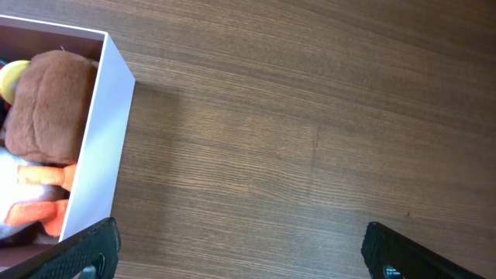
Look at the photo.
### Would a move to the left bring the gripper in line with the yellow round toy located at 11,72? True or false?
True.

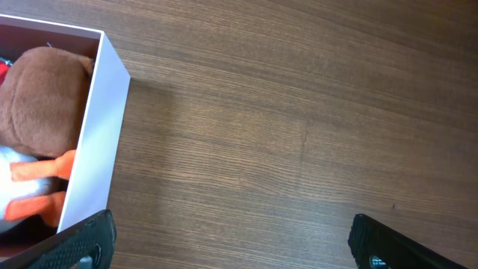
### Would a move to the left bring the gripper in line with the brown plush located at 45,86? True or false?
True.

